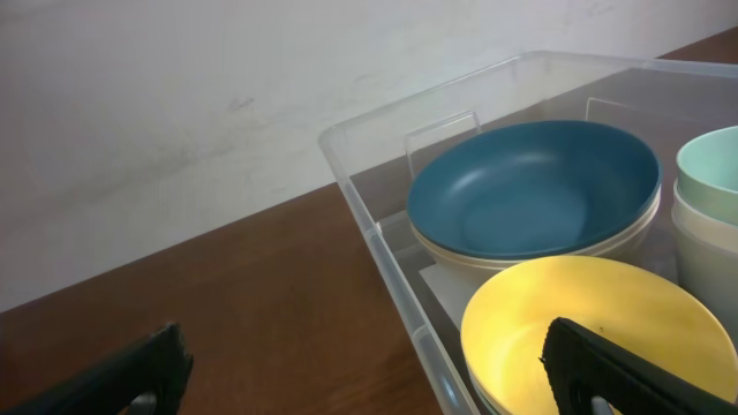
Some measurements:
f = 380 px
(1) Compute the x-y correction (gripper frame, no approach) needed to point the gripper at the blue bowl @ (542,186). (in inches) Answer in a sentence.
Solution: To line the gripper up with the blue bowl @ (542,186) in its own frame, it should move 6.9 inches to the right and 2.9 inches down.
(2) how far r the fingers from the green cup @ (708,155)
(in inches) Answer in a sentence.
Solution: The green cup @ (708,155) lies roughly 9.1 inches from the fingertips.
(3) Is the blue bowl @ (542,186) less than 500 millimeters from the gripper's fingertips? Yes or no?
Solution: yes
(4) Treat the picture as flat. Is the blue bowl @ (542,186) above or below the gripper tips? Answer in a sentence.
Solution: In the picture, the blue bowl @ (542,186) is above the gripper tips.
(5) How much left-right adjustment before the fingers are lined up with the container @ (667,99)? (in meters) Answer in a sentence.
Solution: The side-to-side move that centers the gripper on the container @ (667,99) is 0.235 meters to the right.
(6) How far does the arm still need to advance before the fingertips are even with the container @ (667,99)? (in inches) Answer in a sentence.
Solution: Projected onto the approach axis, the distance from the fingertips to the container @ (667,99) comes to 9.1 inches.
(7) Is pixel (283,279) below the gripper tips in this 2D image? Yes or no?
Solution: No.
